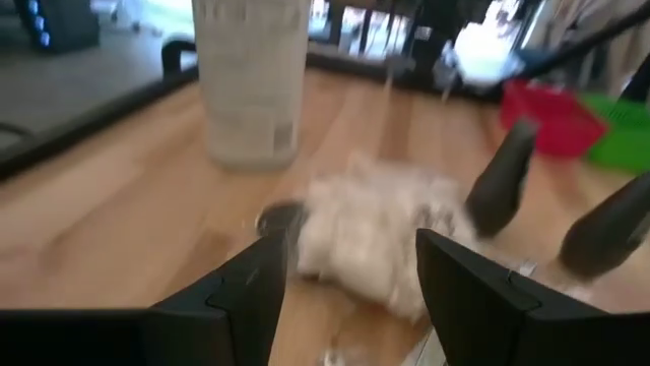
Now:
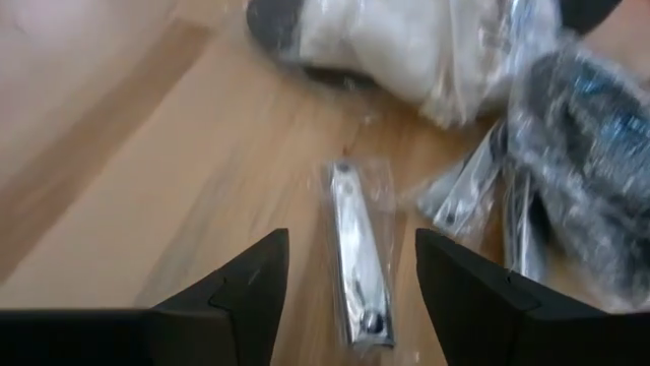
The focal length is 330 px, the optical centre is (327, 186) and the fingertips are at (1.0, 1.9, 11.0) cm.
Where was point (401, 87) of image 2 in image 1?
[370, 295]
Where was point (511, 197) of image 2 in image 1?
out of view
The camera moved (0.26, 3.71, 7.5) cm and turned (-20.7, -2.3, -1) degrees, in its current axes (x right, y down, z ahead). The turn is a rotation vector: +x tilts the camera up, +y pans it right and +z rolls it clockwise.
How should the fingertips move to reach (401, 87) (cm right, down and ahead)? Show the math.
In image 1: (370, 295)
Lens distortion: small
Without the rotation = (370, 295) rotated by (20.7, 2.3, 1) degrees = (380, 173)
Disparity in y = 173 - 87 = 86 px
Pixels from centre = 173 - 186 = -13 px
Depth = (focal length * move down - pixels from centre * move ahead) / disparity = (330 * 3.71 - (-13) * 7.5) / 86 = (1224.3 - (-97.5)) / 86 = 1321.8 / 86 = 15.4 cm
Right of the camera = (x - centre x) * depth / focal length = (401 - 327) * 15.4 / 330 = 3.5 cm
Down from the camera = (y - centre y) * depth / focal length = (87 - 186) * 15.4 / 330 = -4.6 cm
Offset = (right, down, depth) - fingertips = (3.5, -4.6, 15.4) - (1.0, 1.9, 11.0) = (2.5, -6.5, 4.4) cm
Would closing now pinch that exact spot? no
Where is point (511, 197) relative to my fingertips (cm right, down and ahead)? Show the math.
In image 1: out of view, so can't triangulate
Estimated depth: about 14.7 cm
Right of the camera = (x - centre x) * depth / focal length = (511 - 327) * 14.7 / 330 = 8.2 cm
Down from the camera = (y - centre y) * depth / focal length = (197 - 186) * 14.7 / 330 = 0.5 cm
Offset = (right, down, depth) - fingertips = (8.2, 0.5, 14.7) - (1.0, 1.9, 11.0) = (7.2, -1.4, 3.7) cm
Would closing now pinch that exact spot? no
